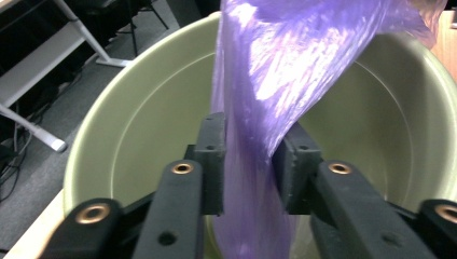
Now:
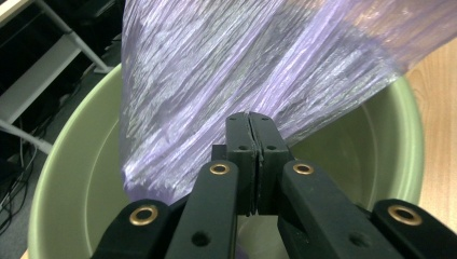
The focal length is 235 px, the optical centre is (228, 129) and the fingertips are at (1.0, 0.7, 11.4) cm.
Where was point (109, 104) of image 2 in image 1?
[137, 85]
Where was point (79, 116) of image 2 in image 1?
[107, 96]
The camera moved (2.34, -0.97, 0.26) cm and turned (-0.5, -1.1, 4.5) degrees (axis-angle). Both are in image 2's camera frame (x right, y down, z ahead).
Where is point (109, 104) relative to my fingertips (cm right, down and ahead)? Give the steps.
Match in image 1: (137, 85)
Lens distortion: small
Corrected for the turn = (137, 85) rotated by (0.5, 1.1, -4.5) degrees = (139, 90)
Parallax in x = 139 − 109 = 30 px
Pixels from centre = 139 − 228 = -89 px
Depth = (focal length × move right − pixels from centre × move ahead) ÷ parallax = (235 × 2.34 − (-89) × 0.26) ÷ 30 = (549.9 − (-23.14)) ÷ 30 = 573.04 ÷ 30 = 19.1 cm
Right of the camera = (x − centre x) × depth ÷ focal length = (109 − 228) × 19.1 ÷ 235 = -9.7 cm
Down from the camera = (y − centre y) × depth ÷ focal length = (104 − 129) × 19.1 ÷ 235 = -2.0 cm
From the fingertips = (right, down, depth) − fingertips = (-9.7, -2.0, 19.1) − (1.0, 0.7, 11.4) = (-10.7, -2.7, 7.7) cm
Is that point where the fingertips would close? no
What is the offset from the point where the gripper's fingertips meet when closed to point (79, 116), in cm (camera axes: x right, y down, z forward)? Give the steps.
Match in image 1: (107, 96)
Lens distortion: small
Corrected for the turn = (107, 96) rotated by (0.5, 1.1, -4.5) degrees = (110, 104)
Parallax in x = 110 − 79 = 31 px
Pixels from centre = 110 − 228 = -118 px
Depth = (focal length × move right − pixels from centre × move ahead) ÷ parallax = (235 × 2.34 − (-118) × 0.26) ÷ 31 = (549.9 − (-30.68)) ÷ 31 = 580.58 ÷ 31 = 18.7 cm
Right of the camera ≈ -12.0 cm
Down from the camera ≈ -1.1 cm
From the fingertips = (right, down, depth) − fingertips = (-12.0, -1.1, 18.7) − (1.0, 0.7, 11.4) = (-13.0, -1.8, 7.3) cm
Is that point where the fingertips would close? no
